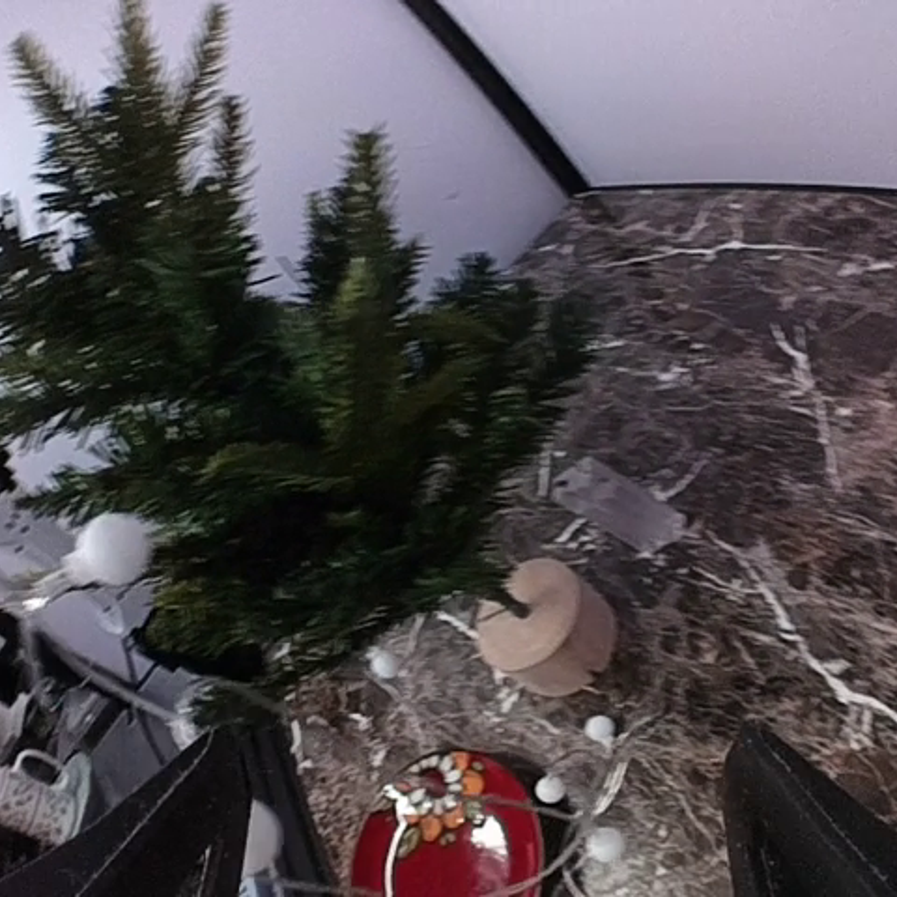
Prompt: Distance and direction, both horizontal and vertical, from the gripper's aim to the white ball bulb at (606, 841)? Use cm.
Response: 7 cm right, 23 cm down

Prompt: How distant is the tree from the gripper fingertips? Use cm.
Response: 15 cm

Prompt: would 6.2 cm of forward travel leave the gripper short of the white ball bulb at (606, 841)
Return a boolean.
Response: True

